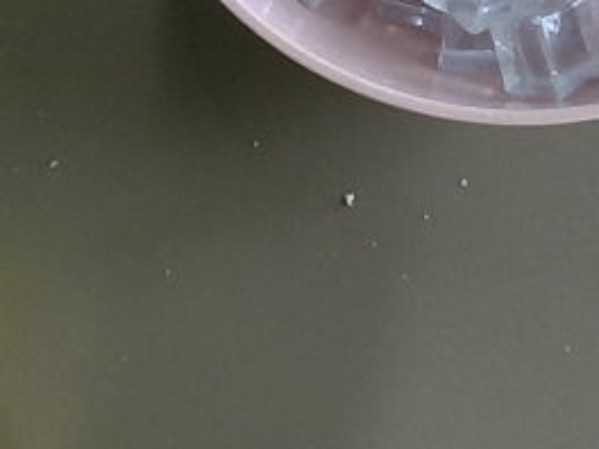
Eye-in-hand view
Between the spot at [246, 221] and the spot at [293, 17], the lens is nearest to the spot at [293, 17].
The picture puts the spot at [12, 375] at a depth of 37 cm.
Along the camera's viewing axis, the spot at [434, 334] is 34 cm out.
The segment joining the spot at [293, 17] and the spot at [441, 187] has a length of 9 cm.
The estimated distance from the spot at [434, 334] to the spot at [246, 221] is 7 cm.
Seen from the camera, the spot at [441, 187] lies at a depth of 34 cm.
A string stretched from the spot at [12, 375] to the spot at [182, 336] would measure 6 cm.
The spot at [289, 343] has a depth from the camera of 35 cm.
